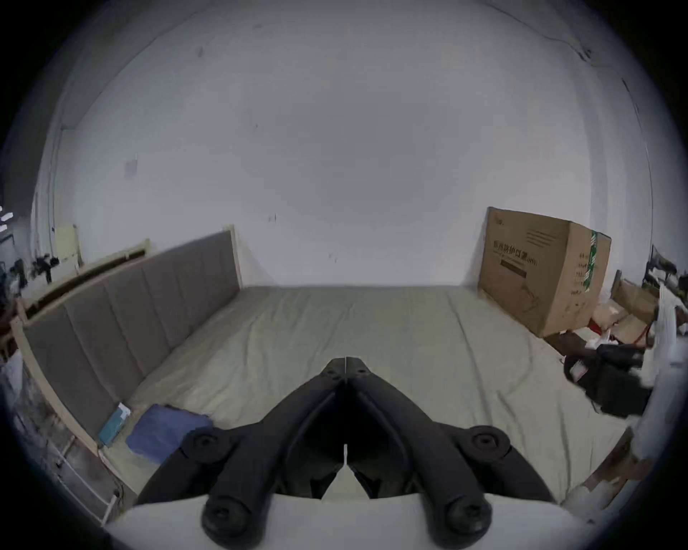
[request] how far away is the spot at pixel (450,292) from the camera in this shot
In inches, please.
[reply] Approximately 40.6 in.
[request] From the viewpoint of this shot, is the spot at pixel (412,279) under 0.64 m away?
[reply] No.
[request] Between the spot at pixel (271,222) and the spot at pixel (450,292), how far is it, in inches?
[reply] approx 42.2 in
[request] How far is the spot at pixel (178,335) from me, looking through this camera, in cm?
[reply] Looks like 60.8 cm.
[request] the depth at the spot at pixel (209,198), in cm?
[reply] I'd estimate 102.1 cm.
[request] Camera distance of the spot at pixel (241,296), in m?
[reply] The camera is 1.031 m from the spot at pixel (241,296).
